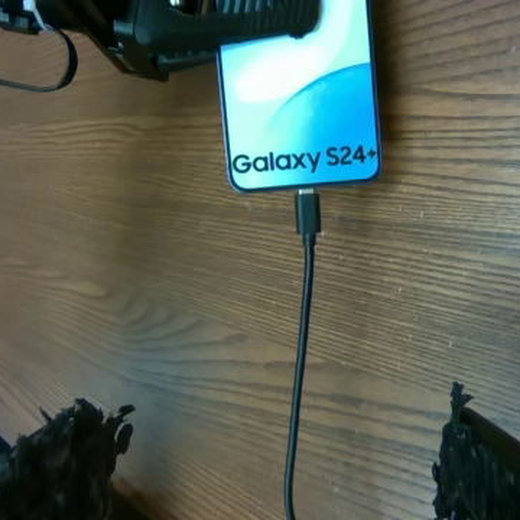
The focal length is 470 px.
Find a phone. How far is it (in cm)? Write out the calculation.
Location: (296, 84)
Edge pixels: (222, 101), (376, 88)
Span in the image = sqrt((376 - 222)**2 + (101 - 88)**2) = 155 px
True span ~ 7.3 cm
Distance from the camera = focal length * true span / span in the image = 470 * 7.3 / 155 = 22.1 cm
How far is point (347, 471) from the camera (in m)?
0.289
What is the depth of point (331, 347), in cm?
29.2
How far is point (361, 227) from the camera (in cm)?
27.4
